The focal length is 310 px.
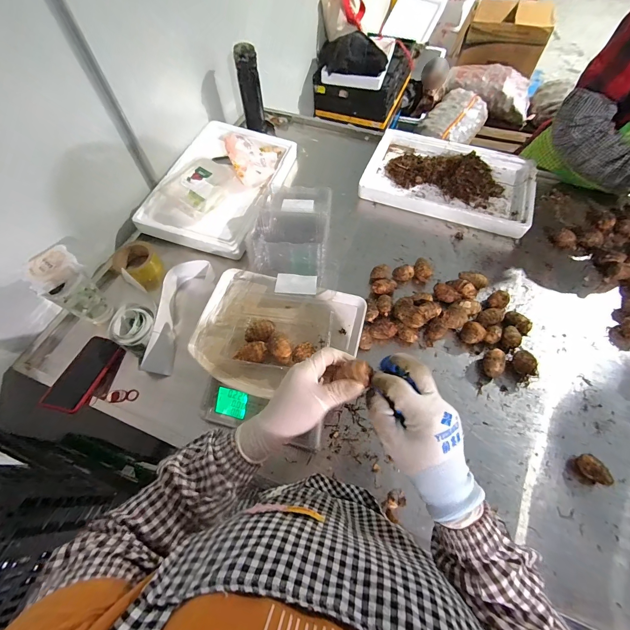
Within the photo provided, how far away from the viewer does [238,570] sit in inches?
8.42

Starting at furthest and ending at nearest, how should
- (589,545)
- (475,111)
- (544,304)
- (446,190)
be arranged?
(475,111), (446,190), (544,304), (589,545)

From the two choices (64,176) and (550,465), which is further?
(64,176)

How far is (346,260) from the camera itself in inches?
33.63

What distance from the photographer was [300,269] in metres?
0.683

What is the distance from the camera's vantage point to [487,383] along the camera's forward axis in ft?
2.185

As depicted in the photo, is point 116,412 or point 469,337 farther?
point 469,337

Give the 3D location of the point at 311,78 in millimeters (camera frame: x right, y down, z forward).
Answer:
(-18, -1242, 1627)

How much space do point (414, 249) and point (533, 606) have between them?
73.1 cm

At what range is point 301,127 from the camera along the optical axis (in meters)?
1.145

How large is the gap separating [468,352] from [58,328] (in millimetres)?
934

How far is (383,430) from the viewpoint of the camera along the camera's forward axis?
1.029ft

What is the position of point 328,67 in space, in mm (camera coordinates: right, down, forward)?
(69, -1246, 1559)

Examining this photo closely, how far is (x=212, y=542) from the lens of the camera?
24.7 cm

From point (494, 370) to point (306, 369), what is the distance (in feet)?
1.607

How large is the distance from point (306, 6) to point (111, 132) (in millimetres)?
1317

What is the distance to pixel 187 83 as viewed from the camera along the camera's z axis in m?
0.939

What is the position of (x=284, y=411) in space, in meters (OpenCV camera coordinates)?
(-0.033, 0.105, 0.334)

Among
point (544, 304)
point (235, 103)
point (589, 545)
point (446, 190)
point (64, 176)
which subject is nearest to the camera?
point (589, 545)

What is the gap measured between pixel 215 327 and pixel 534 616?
1.796ft

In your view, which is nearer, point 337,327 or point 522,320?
point 337,327

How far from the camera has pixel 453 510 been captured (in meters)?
0.284

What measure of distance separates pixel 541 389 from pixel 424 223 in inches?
20.05
